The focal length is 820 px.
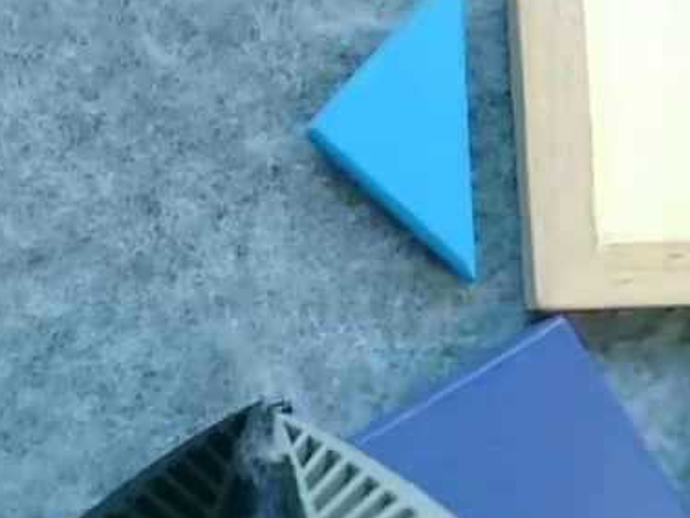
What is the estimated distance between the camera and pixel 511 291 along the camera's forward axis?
0.128 m

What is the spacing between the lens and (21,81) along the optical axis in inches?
5.20

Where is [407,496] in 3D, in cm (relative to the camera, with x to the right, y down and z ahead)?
(0.8, 2.9, 9.9)

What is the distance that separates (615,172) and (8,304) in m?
0.096

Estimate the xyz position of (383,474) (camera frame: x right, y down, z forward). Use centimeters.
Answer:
(0.5, 2.7, 10.4)

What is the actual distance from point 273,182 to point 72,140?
1.30 inches

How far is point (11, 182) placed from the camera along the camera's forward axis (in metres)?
0.131

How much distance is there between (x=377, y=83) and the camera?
122 millimetres

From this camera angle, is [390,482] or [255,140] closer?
[390,482]

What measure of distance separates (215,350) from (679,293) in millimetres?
69

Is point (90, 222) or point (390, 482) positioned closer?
point (390, 482)

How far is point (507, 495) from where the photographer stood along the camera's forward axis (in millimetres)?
114

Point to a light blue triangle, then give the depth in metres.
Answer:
(412, 130), 0.121 metres

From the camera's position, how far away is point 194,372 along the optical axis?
128 millimetres

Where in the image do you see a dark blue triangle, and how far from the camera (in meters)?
[540, 451], 0.114 meters

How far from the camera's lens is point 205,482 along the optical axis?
107mm

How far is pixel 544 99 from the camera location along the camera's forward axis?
0.121 m

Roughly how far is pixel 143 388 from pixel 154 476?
2.5 cm
